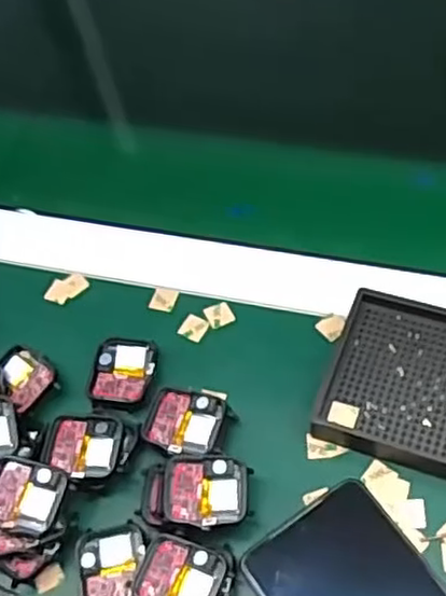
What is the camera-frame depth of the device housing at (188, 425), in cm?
40.6
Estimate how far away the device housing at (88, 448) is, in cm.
40.2
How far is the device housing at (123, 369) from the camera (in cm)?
43.0
